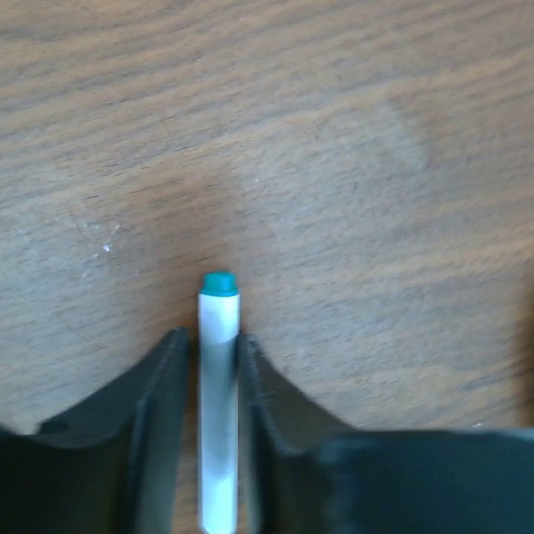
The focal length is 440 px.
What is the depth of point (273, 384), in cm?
9.8
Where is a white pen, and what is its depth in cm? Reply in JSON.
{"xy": [220, 453], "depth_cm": 4.0}
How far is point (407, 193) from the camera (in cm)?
15.3
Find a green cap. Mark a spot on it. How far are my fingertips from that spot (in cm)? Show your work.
Where the fingertips would meet: pixel (212, 342), depth ≈ 14.8 cm
Green cap: pixel (220, 284), depth ≈ 14.2 cm
Forward = object depth - fingertip depth = 14.2 - 14.8 = -0.6 cm
Right of the fingertips ≈ 0.3 cm
Down from the fingertips ≈ -2.0 cm
Total distance = sqrt(forward^2 + right^2 + down^2) = sqrt((-0.6)^2 + 0.3^2 + (-2.0)^2) = 2.1 cm
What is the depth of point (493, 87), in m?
0.152
